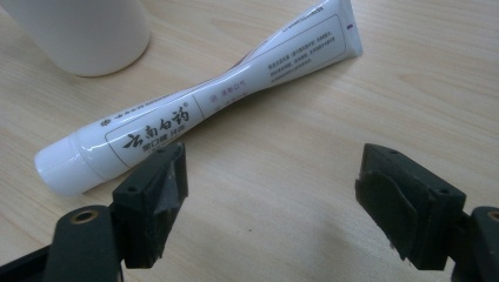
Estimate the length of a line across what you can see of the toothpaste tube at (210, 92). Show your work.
True size ≈ 19.4 cm
Edges: (42, 177), (354, 21)
Apparent size = sqrt((354 - 42)^2 + (177 - 21)^2) = 349 px
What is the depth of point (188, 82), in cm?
17.2
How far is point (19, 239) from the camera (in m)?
0.123
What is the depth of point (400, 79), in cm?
16.8
